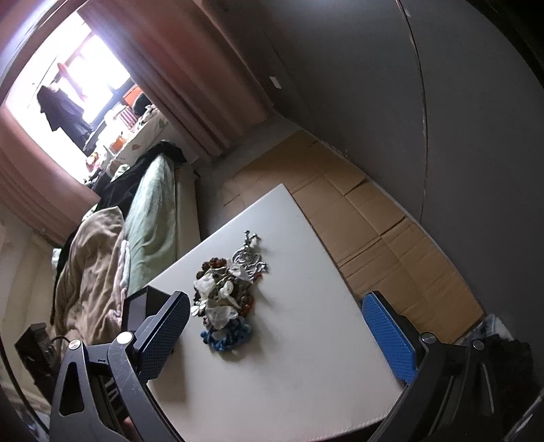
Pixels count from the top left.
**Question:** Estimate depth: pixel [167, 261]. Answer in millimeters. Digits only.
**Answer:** 653

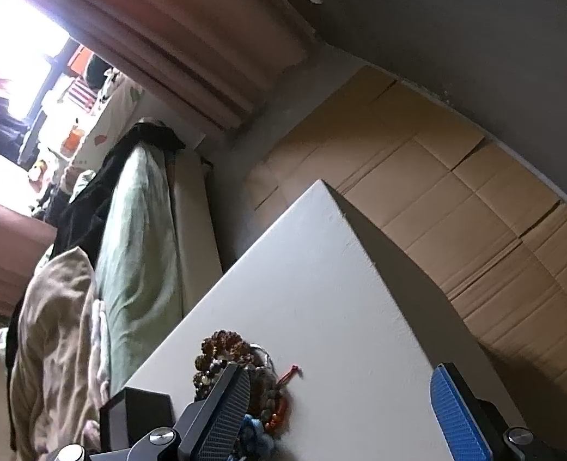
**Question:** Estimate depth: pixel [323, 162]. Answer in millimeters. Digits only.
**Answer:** 1063

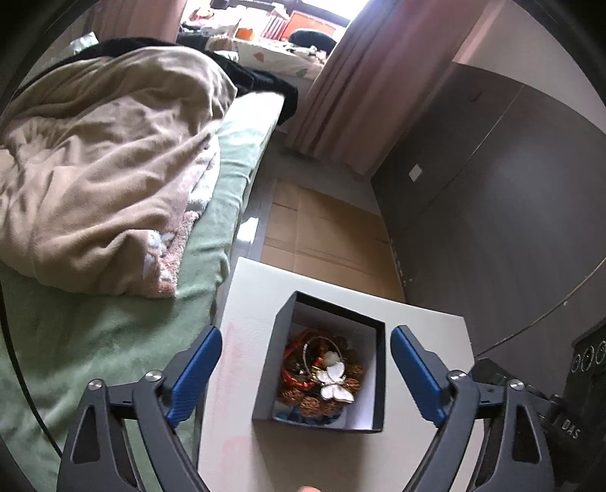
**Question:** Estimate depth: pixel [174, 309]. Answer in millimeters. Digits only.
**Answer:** 209

